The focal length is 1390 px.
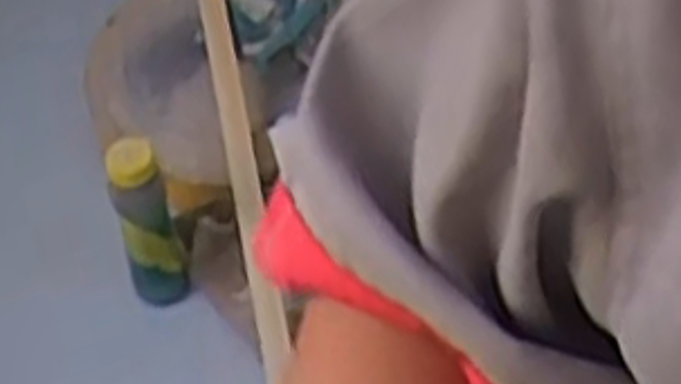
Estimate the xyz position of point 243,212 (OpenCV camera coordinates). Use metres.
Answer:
(-0.121, 0.025, 1.739)

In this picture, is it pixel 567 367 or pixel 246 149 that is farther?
pixel 246 149

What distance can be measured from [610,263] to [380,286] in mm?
65

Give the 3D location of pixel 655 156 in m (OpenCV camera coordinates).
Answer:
(0.071, -0.008, 0.314)

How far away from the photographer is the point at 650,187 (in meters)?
0.321

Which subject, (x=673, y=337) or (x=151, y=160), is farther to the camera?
(x=151, y=160)

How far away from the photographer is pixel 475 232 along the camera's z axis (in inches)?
14.75

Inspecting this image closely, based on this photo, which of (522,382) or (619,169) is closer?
(619,169)

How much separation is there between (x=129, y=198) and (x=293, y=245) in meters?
1.252

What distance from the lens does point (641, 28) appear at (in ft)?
0.978

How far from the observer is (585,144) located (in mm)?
319

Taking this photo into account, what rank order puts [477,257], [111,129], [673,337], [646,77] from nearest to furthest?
[646,77] → [673,337] → [477,257] → [111,129]

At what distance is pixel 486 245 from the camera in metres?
0.377

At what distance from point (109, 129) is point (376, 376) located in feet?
5.136

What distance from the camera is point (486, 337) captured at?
0.362 m

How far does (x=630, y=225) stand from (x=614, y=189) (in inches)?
0.40

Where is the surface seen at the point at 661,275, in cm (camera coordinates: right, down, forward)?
(7.6, 2.0, 33.0)

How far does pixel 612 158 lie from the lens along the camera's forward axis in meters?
0.324

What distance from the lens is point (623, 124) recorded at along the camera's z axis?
314 mm

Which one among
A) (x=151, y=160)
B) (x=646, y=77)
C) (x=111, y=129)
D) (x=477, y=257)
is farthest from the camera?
(x=111, y=129)

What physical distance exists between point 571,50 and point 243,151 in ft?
4.764

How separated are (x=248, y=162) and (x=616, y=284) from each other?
55.97 inches

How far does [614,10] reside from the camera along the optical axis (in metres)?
0.300
